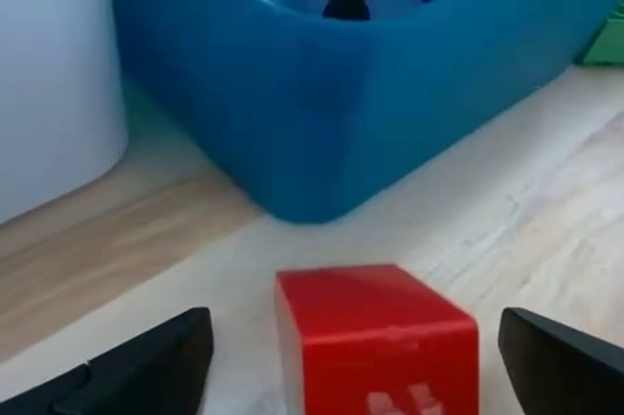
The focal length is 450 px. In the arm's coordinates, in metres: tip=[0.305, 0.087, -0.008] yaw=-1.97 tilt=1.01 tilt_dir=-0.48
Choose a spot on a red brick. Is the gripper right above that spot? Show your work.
Red brick: at (381, 372)
Where the gripper would land: (363, 330)
Error right in the picture ≈ -0.004 m
Error up in the picture ≈ -0.022 m
Picture right, in the arm's axes = (cos(yaw), sin(yaw)) = (cos(-1.97), sin(-1.97)) = (-0.389, -0.921)
Picture up, in the arm's axes = (-sin(yaw), cos(yaw)) = (0.921, -0.389)
Move = error right * picture right + error up * picture up = -0.004 * (-0.389, -0.921) + (-0.022) * (0.921, -0.389) = (-0.019, 0.012) m
Target = tip + move = (0.305, 0.087) + (-0.019, 0.012) = (0.286, 0.099) m
Length of the move = sqrt((-0.019)^2 + 0.012^2) = 0.022 m
Lined up (within 0.02 m)? 0.022 >= 0.02, so no
